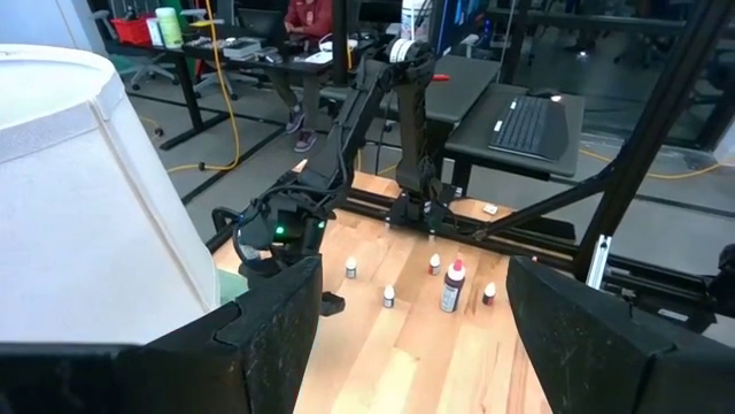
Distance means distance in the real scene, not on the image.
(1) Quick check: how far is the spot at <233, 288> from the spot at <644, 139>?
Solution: 71.9 centimeters.
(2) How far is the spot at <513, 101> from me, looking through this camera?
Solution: 127.5 centimeters.
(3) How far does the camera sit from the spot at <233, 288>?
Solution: 66.5 centimeters.
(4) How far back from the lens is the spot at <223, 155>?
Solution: 282.6 centimeters.
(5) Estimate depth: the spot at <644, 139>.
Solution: 56.8 centimeters.
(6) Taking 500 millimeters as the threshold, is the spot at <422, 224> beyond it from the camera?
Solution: Yep.
